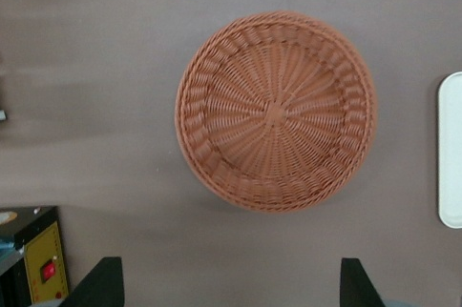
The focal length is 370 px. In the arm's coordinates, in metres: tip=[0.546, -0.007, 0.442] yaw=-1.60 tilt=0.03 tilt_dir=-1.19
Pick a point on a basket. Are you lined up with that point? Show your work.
Basket: at (276, 112)
Spot straight below the gripper: (245, 136)
Error right in the image ≈ 0.049 m
Error up in the image ≈ 0.038 m
Image right, in the arm's axes = (cos(yaw), sin(yaw)) = (cos(-1.60), sin(-1.60)) = (-0.029, -1.000)
Image up, in the arm's axes = (-sin(yaw), cos(yaw)) = (1.000, -0.029)
Move = error right × image right + error up × image up = 0.049 × (-0.029, -1.000) + 0.038 × (1.000, -0.029) = (0.037, -0.050) m
Target = tip + move = (0.546, -0.007) + (0.037, -0.050) = (0.583, -0.057) m
Distance to move = √(0.037² + (-0.050)²) = 0.062 m
Lined up (within 0.02 m)? 0.062 ≥ 0.02, so no
